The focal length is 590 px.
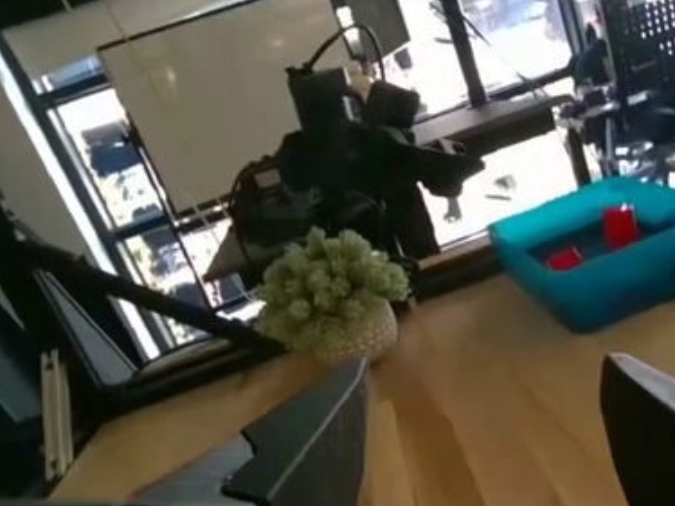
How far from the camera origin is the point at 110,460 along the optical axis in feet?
2.118

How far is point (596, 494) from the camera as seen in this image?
0.315 meters

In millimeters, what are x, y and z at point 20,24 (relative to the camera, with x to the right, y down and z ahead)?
(-1473, -1078, 3083)

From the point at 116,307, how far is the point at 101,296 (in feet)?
0.138

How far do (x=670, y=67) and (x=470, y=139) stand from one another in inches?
62.36

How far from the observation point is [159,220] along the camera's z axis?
337.4 centimetres

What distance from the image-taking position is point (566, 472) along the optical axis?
1.121 ft

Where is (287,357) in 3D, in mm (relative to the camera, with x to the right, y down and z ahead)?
(-58, 128, 728)

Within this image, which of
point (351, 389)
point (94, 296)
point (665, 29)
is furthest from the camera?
point (665, 29)

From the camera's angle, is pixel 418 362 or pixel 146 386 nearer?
pixel 418 362

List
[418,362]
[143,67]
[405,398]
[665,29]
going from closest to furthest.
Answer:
1. [405,398]
2. [418,362]
3. [665,29]
4. [143,67]

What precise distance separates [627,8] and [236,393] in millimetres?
2146

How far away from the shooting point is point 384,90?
62.9cm

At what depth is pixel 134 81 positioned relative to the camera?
3.002 m

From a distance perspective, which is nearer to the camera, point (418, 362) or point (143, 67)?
point (418, 362)

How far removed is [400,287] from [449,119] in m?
0.841

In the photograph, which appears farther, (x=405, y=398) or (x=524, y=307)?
(x=524, y=307)

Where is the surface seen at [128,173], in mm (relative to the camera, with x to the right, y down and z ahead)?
(-1076, -412, 3315)

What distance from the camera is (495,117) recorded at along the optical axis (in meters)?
1.092

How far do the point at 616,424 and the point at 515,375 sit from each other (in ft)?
1.338

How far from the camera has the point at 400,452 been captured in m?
0.439

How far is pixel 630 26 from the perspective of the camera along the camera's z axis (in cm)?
210.7

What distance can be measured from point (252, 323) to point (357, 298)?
21.0 centimetres
